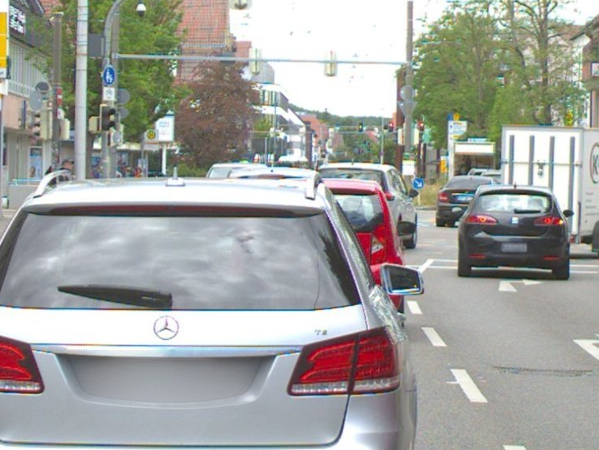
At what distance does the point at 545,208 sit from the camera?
41899mm

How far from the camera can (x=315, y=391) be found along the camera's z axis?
9382 millimetres

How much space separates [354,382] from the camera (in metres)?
9.56

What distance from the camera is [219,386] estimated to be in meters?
9.48

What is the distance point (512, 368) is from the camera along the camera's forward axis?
21.7 metres

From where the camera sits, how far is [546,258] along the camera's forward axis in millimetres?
41934

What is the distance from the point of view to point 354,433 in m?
9.53

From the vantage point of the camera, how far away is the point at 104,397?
30.7 feet

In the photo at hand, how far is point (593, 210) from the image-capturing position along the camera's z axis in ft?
169
